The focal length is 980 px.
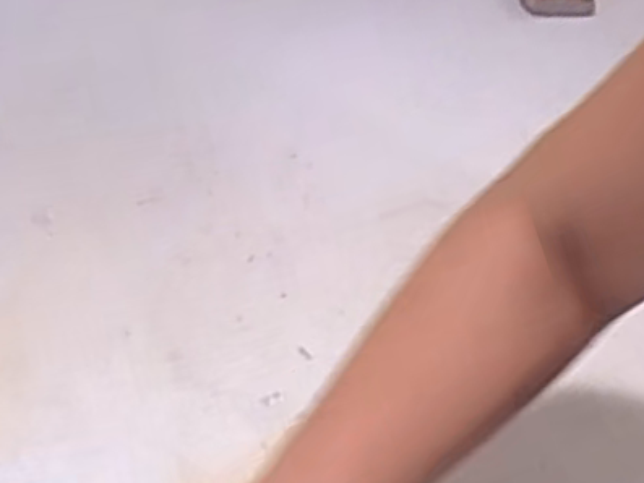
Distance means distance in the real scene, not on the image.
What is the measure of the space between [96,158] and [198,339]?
196 millimetres

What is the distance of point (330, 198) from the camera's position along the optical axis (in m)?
0.679

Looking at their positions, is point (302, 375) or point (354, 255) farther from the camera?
point (354, 255)

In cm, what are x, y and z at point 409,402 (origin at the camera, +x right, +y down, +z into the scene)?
(3.4, 6.3, 38.7)

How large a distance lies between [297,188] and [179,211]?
0.284ft

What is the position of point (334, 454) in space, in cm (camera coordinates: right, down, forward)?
(0.5, 8.4, 39.5)

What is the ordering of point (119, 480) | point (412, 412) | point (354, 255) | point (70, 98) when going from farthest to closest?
1. point (70, 98)
2. point (354, 255)
3. point (119, 480)
4. point (412, 412)

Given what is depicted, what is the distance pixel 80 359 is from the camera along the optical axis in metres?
0.541

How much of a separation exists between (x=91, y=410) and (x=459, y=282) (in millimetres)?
226

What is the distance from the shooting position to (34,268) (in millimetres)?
588

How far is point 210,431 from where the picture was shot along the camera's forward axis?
1.665ft

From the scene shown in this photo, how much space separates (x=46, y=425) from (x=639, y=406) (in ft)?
1.044

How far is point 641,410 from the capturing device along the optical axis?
0.543 metres

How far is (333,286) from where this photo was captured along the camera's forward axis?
604 millimetres

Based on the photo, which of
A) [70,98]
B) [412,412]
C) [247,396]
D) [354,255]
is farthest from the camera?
[70,98]

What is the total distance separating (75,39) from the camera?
0.807 meters

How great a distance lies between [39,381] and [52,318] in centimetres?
4.7

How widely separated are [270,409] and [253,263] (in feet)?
0.409

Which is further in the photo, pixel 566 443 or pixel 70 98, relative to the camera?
pixel 70 98

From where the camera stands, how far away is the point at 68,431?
0.503m

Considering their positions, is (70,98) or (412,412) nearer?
(412,412)

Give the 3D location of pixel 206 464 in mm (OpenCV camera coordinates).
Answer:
(-57, 110, 492)

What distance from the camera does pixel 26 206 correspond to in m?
0.632
